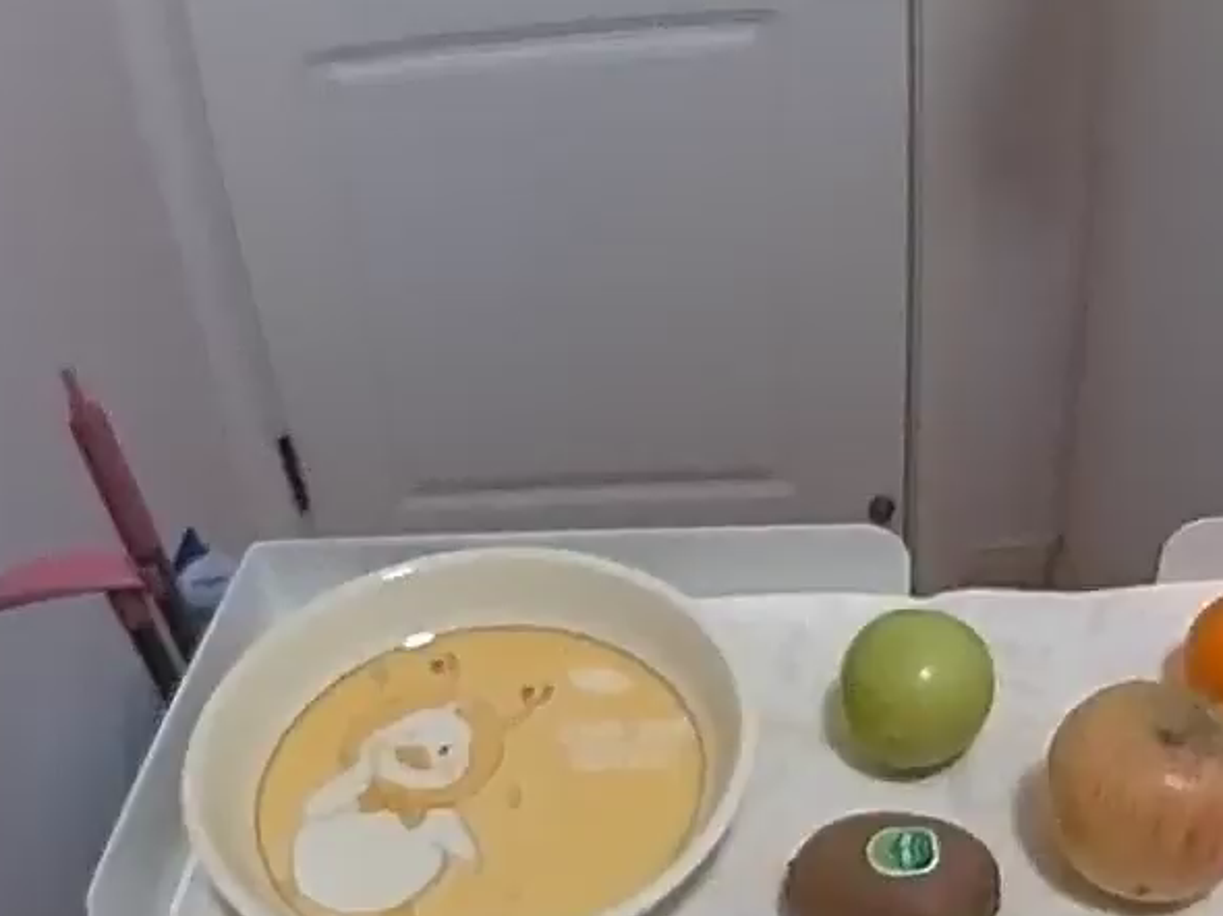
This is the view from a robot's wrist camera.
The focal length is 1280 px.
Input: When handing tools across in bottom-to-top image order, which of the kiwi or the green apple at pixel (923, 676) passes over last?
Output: The green apple.
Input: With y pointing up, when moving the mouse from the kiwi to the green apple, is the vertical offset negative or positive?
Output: Positive.
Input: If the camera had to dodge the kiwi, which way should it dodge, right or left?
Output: Left.
